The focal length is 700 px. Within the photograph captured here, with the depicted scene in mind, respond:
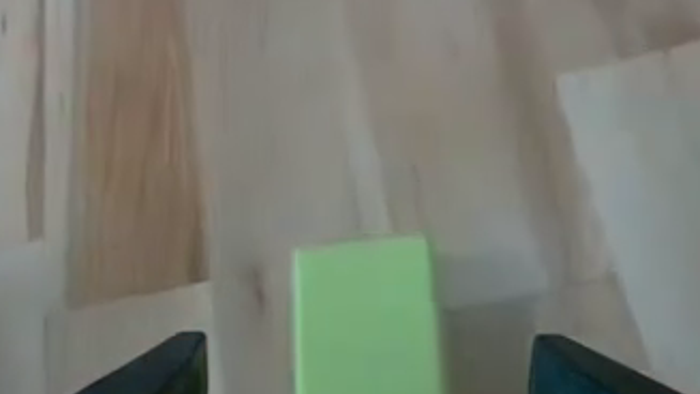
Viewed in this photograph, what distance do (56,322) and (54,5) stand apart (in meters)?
0.10

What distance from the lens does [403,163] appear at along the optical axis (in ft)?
0.53

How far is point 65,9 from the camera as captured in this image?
0.20 metres

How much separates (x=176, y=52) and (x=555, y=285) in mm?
115

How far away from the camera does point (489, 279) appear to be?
0.479ft

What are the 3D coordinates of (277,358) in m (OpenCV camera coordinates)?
(-0.016, 0.035, 0.148)

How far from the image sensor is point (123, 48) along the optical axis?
192mm

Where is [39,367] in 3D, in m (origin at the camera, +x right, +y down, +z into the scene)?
(-0.074, 0.040, 0.158)

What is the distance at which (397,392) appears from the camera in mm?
129

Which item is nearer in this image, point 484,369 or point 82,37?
point 484,369

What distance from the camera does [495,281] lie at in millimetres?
146

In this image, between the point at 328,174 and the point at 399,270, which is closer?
the point at 399,270

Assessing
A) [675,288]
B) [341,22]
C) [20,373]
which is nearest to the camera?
[675,288]

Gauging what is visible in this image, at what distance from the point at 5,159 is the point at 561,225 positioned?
0.14 meters

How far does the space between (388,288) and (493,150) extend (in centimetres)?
4.2

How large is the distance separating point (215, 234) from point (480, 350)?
67 mm

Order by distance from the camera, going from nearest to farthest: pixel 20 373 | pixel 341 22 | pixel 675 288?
pixel 675 288
pixel 20 373
pixel 341 22

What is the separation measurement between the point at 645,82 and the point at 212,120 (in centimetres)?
10.2

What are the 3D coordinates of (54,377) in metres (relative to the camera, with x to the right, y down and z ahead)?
(-0.069, 0.042, 0.156)

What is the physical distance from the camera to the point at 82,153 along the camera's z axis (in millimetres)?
181

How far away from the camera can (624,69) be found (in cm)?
16.0

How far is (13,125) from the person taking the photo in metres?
0.19
